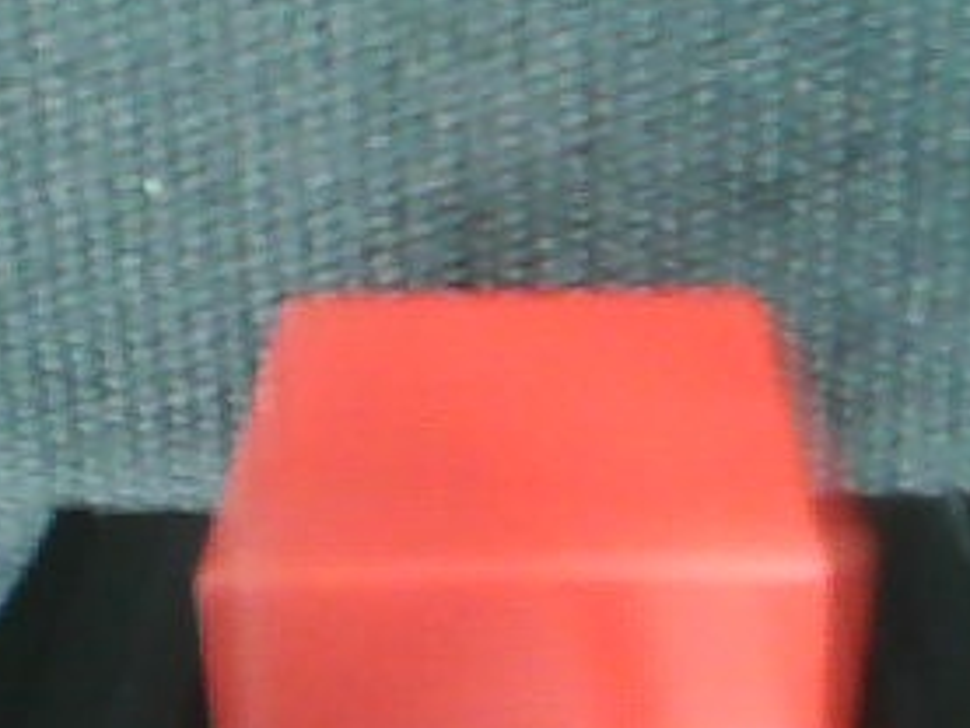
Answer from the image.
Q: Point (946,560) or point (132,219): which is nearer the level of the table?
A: Point (132,219).
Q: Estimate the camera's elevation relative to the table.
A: 11.9 centimeters.
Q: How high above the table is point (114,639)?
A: 4.7 centimeters.
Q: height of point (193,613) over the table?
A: 4.5 centimeters.
